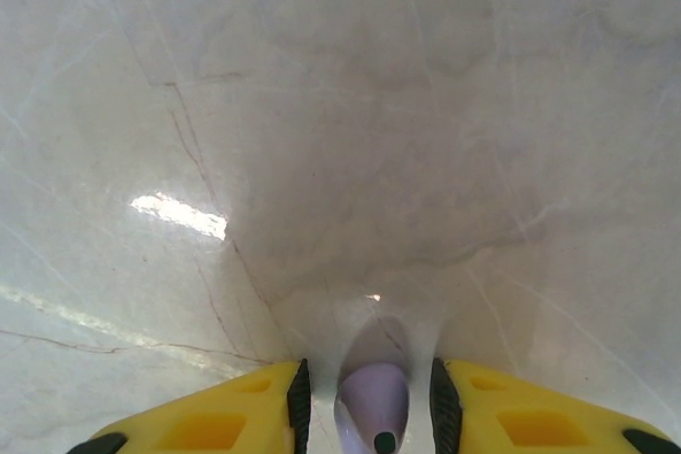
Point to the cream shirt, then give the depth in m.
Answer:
not found
Locate a purple earbud and estimate the distance from the camera (m).
Answer:
(372, 398), 0.09 metres
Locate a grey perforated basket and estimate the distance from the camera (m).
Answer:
no grey perforated basket in view
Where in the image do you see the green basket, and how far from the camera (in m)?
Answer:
can't see any green basket
